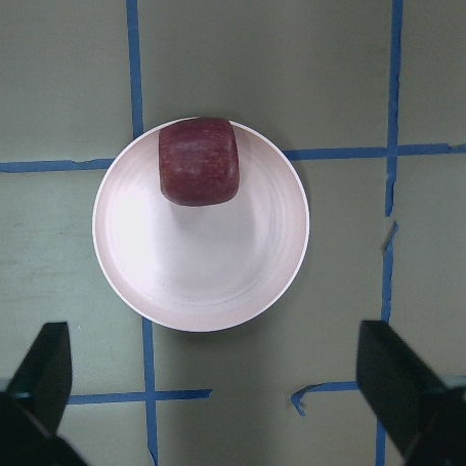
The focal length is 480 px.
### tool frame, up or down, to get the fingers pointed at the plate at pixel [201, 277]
It's down.

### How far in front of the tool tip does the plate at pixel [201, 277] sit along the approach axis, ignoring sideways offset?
Looks like 29.5 cm.

